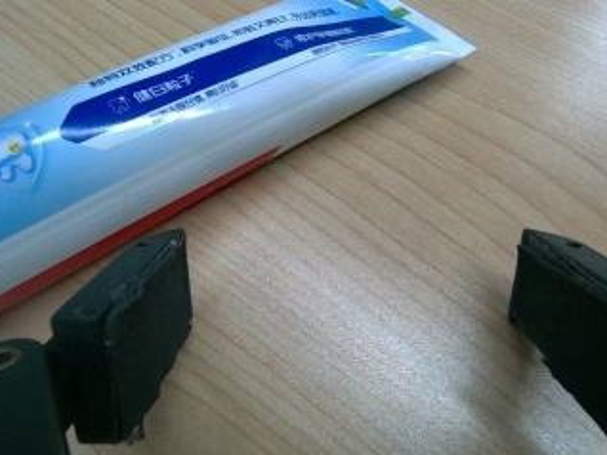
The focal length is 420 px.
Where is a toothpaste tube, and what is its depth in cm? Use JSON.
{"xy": [37, 190], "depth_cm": 8.8}
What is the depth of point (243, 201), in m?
0.120
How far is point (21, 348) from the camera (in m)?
0.057
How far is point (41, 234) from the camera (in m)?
0.090
